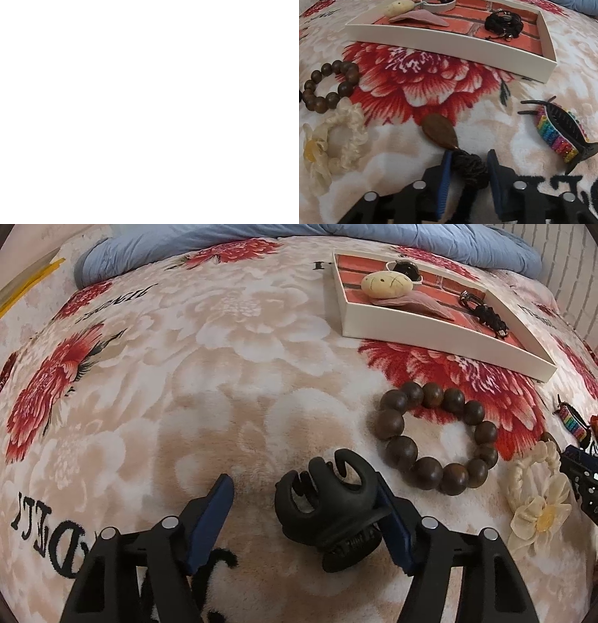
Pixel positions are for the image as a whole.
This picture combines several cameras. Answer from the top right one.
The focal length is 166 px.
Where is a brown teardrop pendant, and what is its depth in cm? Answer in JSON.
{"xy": [440, 132], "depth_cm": 13.4}
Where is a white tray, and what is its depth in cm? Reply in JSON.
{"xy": [447, 48], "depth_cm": 19.4}
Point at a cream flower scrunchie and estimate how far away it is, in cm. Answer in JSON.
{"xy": [334, 139], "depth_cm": 11.7}
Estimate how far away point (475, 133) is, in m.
0.142
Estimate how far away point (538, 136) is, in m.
0.146
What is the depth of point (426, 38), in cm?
19.0
